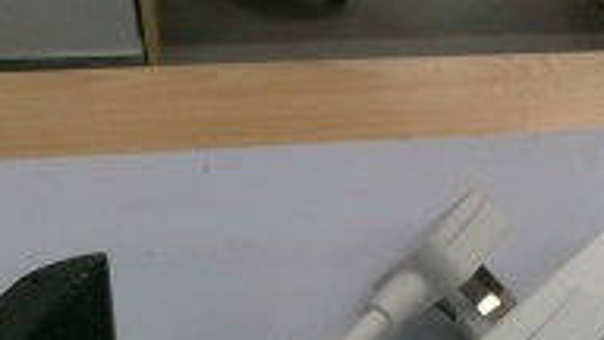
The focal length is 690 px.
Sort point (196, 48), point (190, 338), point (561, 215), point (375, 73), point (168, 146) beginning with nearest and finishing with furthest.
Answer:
point (190, 338) < point (561, 215) < point (168, 146) < point (375, 73) < point (196, 48)

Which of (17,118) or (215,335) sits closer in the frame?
(215,335)

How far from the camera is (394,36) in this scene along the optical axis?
164.5cm

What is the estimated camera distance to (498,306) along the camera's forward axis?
0.20 m

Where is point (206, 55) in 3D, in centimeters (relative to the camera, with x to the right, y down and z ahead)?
(-21.0, -24.7, 153.3)

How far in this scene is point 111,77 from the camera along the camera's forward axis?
1.153 ft

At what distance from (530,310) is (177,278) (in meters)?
0.11

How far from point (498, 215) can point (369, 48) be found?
1.41 metres

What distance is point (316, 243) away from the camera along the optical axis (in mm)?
237

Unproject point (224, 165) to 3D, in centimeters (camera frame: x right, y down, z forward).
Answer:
(-3.0, -0.1, 26.8)

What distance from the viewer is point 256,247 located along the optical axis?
23.4 centimetres

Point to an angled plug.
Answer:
[448, 256]

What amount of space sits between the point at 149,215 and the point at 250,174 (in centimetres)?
4.3

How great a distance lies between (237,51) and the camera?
1.55m

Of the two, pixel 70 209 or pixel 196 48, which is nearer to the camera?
pixel 70 209

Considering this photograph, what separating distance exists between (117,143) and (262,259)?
114 mm

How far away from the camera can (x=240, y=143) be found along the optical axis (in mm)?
315

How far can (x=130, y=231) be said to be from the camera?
23.7 centimetres
